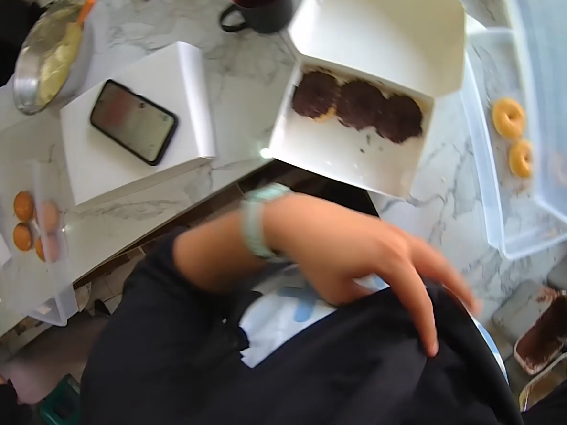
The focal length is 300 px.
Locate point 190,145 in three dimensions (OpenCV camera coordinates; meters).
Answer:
(-0.130, -0.091, 0.386)

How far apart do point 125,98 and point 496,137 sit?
1.905ft

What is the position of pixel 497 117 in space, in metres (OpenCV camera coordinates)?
(0.335, -0.151, 0.357)

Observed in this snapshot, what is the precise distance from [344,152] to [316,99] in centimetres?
8.3

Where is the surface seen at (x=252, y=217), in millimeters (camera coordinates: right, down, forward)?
(-23, 4, 218)

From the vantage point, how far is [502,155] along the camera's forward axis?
14.73 inches

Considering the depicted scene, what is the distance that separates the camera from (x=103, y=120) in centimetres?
38.3

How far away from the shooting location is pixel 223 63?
0.42 metres

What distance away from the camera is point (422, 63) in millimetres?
324

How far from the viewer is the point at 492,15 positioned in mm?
342

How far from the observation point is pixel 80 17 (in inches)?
12.92

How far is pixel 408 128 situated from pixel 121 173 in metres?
0.42

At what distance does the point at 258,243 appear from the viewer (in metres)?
0.22

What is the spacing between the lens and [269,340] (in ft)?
0.61

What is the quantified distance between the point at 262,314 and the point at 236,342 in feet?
0.09

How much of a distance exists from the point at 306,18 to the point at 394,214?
30.6 cm

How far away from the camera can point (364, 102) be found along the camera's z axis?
0.37 metres
